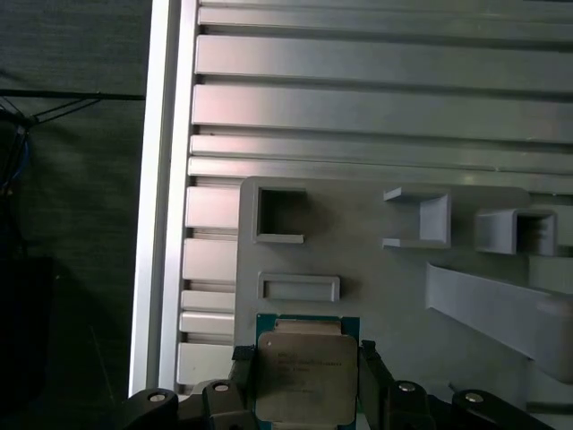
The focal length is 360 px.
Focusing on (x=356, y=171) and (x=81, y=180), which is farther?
(x=81, y=180)

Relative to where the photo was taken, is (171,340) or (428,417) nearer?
(428,417)

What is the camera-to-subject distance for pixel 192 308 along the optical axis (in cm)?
27.3

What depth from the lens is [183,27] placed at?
278 millimetres

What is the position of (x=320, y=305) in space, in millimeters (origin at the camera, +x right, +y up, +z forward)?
(27, -64, 262)

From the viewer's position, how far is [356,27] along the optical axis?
27.7 cm

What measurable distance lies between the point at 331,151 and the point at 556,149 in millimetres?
175

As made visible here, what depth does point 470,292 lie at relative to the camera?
20.6 centimetres

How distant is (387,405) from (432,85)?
0.249 metres

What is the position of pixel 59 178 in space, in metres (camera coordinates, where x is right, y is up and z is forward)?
(-0.734, 0.131, 1.148)

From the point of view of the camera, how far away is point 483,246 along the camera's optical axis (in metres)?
0.256

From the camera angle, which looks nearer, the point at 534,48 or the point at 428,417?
the point at 428,417

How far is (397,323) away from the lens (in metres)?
0.263

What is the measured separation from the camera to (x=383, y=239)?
26.1cm

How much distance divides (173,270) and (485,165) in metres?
0.254

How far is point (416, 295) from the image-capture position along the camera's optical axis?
0.264m

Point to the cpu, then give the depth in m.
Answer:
(304, 374), 0.144 m

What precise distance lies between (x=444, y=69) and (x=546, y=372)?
0.745 ft
